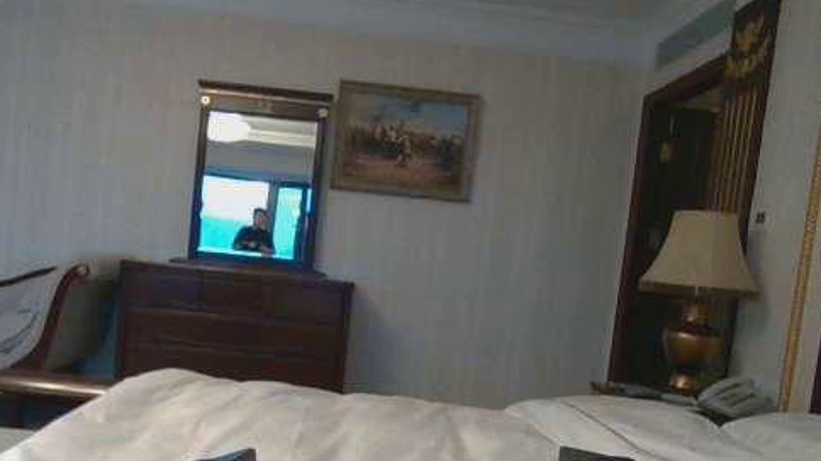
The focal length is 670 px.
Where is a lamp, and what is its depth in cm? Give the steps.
Location: (699, 265)
Edges: (678, 213), (717, 358)
Size in pixels = √((717 − 678)² + (358 − 213)²) = 150 px
True size ≈ 57.0 cm
Depth = focal length × true size / size in pixels = 670 × 57.0 / 150 = 254.6 cm
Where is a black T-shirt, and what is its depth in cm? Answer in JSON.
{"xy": [251, 239], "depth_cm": 364.3}
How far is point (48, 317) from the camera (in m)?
2.953
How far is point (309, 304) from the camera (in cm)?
324.3
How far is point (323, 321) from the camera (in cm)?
324.8
